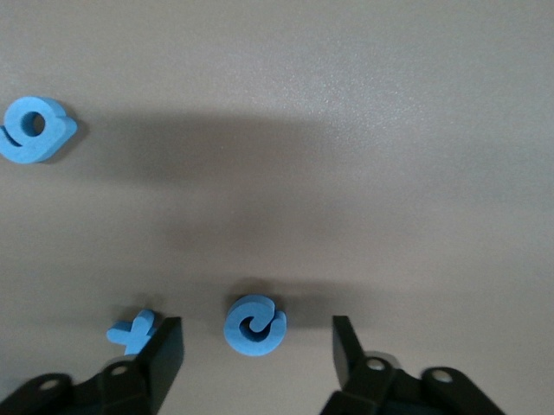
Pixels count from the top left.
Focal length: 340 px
depth of pixel (75,161)
A. 34 centimeters
B. 23 centimeters
C. 16 centimeters
Answer: C
How far does pixel (120,117) lie from the point of view of this shot?
A. 22 centimeters
B. 15 centimeters
Answer: B
Give me the range from the camera to pixel (22,294).
A. 17 centimeters
B. 8 centimeters
Answer: A
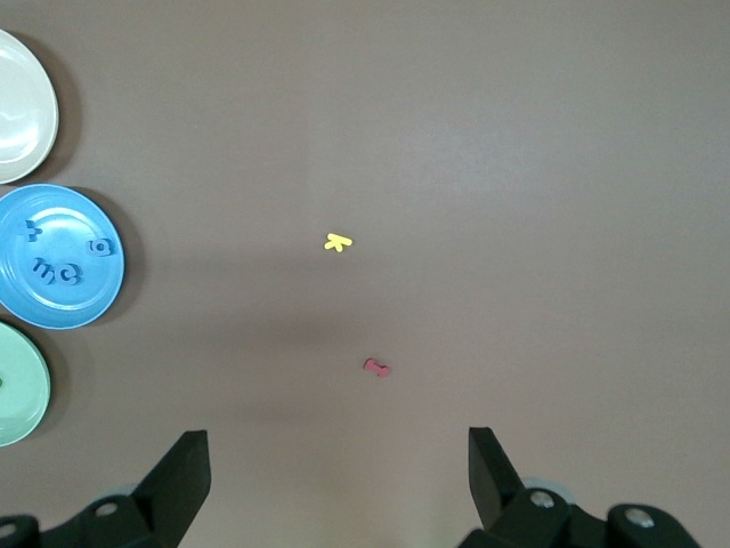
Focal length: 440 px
depth of the blue plate at (56,303)
A. 62 centimeters
B. 35 centimeters
C. 19 centimeters
D. 112 centimeters
Answer: A
How far does pixel (382,502) lie from the point of view of this shot?
A. 15 centimeters
B. 32 centimeters
C. 138 centimeters
D. 66 centimeters
Answer: D
Give me the range from the camera to pixel (668,48).
A. 101 centimeters
B. 54 centimeters
C. 187 centimeters
D. 345 centimeters
Answer: B
